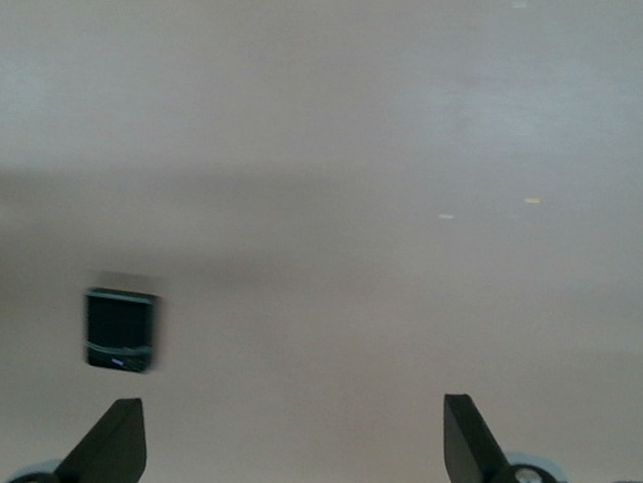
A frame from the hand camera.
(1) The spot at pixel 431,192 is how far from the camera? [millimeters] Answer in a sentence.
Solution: The camera is 488mm from the spot at pixel 431,192.
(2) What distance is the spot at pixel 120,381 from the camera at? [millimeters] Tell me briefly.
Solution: Around 565mm.
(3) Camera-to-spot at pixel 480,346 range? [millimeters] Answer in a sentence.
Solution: It's about 513mm away.
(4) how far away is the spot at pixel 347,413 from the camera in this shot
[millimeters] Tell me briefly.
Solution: Close to 543mm.
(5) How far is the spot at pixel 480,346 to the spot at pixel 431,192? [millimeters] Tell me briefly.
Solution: Around 163mm.
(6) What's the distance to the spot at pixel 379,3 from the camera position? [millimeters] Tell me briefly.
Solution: Depth: 458mm.
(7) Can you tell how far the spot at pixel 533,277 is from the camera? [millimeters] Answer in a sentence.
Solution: The depth is 493mm.
